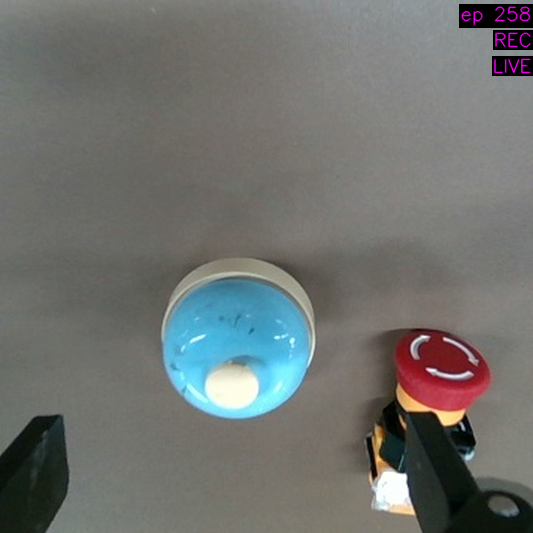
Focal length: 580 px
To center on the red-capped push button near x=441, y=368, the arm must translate right.
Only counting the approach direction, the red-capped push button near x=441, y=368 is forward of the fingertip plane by 6.2 cm.
